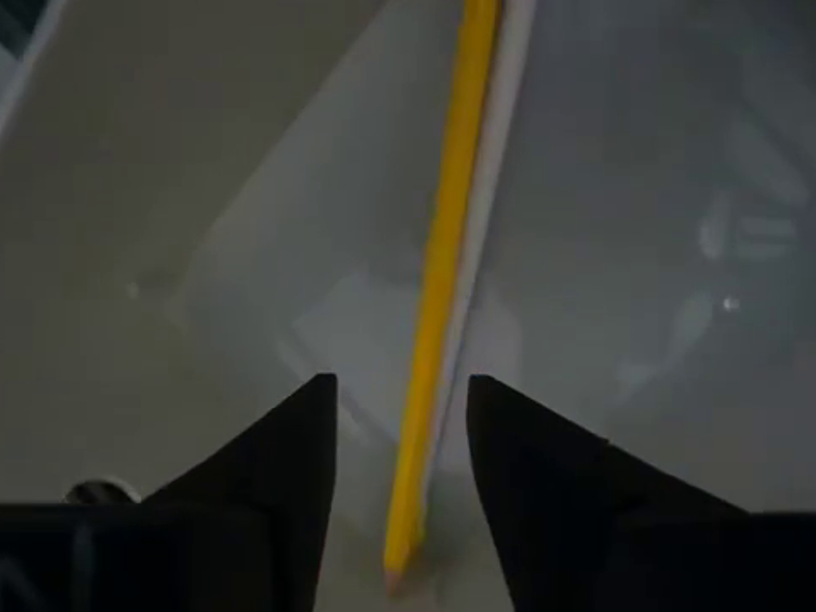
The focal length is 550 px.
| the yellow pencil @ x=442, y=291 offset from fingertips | 1.1 cm to the right / 1.0 cm up / 4.3 cm forward |
